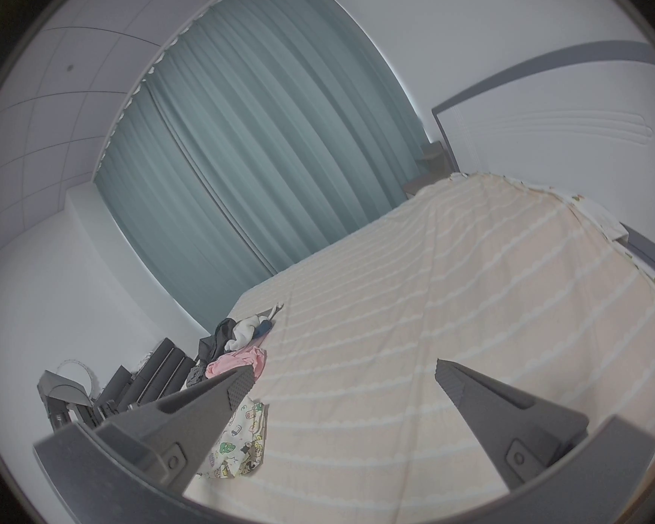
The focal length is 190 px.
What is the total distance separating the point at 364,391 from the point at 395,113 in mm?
1689

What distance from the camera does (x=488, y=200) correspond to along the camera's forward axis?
481 mm

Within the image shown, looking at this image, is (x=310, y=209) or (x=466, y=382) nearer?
(x=466, y=382)

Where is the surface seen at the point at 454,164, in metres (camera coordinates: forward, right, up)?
(1.037, 0.814, 0.642)

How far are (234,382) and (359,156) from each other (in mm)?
1558

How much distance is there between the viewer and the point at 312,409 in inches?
15.54

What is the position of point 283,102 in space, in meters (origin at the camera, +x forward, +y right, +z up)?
(1.194, -0.342, 1.189)

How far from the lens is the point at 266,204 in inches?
62.15

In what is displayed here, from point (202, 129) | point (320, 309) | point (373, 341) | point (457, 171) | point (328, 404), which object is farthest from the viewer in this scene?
point (202, 129)

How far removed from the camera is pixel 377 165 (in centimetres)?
140.7

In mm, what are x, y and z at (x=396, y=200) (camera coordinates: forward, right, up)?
(1531, 575, 522)

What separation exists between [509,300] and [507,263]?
87mm

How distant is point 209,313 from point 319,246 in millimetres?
1740

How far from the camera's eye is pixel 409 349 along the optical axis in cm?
38.9

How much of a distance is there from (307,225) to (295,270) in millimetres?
448

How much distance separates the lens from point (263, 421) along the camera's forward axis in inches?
16.71

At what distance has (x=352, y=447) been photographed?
0.273 meters

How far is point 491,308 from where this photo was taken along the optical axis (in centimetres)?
30.7

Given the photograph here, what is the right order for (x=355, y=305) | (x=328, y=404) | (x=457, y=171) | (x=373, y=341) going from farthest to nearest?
1. (x=457, y=171)
2. (x=355, y=305)
3. (x=373, y=341)
4. (x=328, y=404)

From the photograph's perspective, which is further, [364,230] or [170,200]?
[170,200]

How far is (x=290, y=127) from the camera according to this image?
128.1cm

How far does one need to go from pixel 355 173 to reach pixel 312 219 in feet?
1.666

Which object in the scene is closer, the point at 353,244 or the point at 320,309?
the point at 320,309
